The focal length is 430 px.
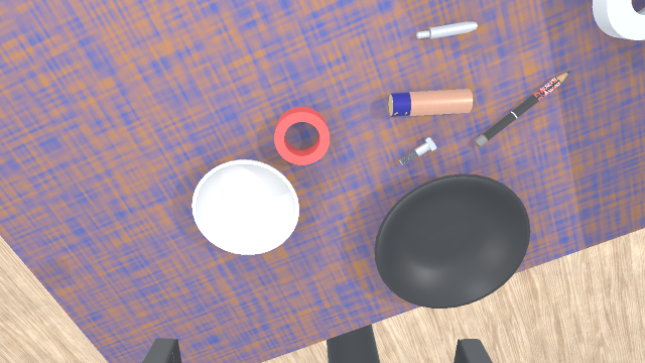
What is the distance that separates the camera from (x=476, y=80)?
386mm

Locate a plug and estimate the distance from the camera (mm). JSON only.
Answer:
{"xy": [447, 30], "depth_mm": 359}

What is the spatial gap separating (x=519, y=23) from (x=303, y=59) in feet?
0.62

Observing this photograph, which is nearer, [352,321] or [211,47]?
[211,47]

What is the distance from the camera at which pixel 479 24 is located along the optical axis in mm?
366

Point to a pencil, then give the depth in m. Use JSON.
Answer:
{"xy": [520, 109], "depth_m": 0.390}

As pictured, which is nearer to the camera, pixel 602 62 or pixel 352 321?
pixel 602 62

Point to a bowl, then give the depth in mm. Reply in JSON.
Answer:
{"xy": [245, 207], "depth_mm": 420}

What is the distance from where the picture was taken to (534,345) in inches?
65.05

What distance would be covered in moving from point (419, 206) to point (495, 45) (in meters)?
0.16

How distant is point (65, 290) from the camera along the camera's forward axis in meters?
0.45

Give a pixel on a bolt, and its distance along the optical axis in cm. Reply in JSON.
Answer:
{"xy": [419, 150], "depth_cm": 40.0}

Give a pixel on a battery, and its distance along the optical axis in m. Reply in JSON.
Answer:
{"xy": [430, 103], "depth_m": 0.371}

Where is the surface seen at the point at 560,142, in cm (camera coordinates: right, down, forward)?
(23.1, -3.8, 41.5)

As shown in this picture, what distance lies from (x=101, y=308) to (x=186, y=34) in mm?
308

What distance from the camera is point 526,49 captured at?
0.38m

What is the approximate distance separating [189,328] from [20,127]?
264 millimetres

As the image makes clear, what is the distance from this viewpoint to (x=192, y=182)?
41.1 cm

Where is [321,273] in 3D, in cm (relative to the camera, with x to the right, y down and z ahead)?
(-0.1, 9.9, 46.2)

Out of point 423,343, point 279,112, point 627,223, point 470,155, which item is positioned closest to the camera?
point 279,112

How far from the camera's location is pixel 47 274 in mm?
445

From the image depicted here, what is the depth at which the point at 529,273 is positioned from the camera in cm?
151.2
